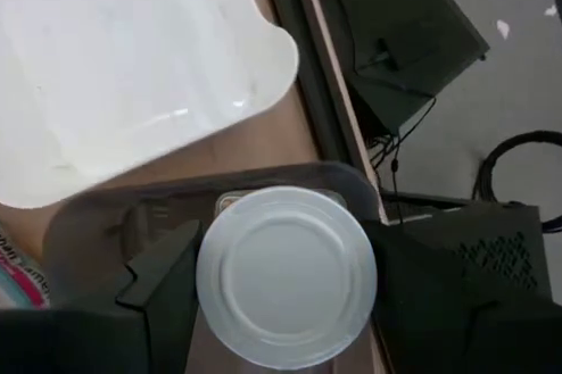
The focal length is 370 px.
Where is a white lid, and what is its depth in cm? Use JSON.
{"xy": [286, 266], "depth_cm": 8.7}
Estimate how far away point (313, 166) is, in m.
0.13
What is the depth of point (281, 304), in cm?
8.7
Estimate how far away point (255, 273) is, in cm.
8.8
